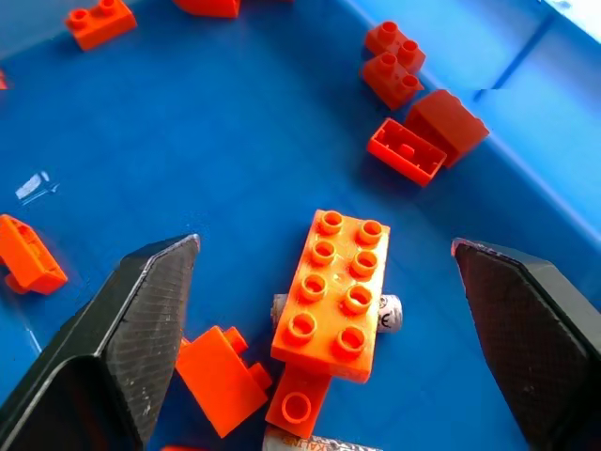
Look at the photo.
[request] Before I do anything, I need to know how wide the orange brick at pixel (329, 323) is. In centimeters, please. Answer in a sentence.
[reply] The width of the orange brick at pixel (329, 323) is 2.9 cm.
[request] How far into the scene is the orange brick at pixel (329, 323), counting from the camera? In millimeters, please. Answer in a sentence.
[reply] The range from the camera to the orange brick at pixel (329, 323) is 114 mm.
